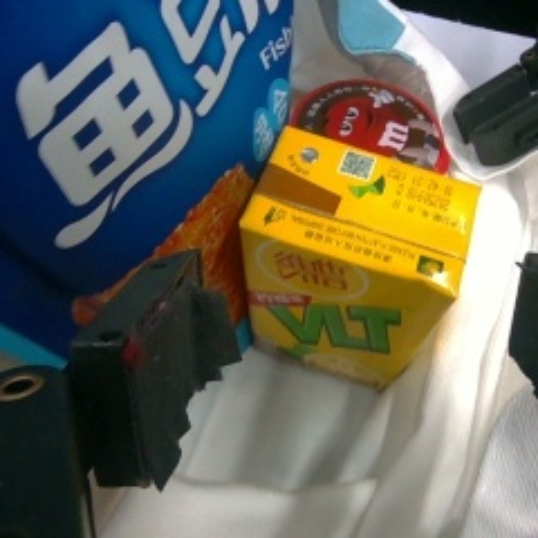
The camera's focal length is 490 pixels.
In the real world, how wide is the yellow carton? In cm, please. Roughly is fine.
=> 6 centimeters.
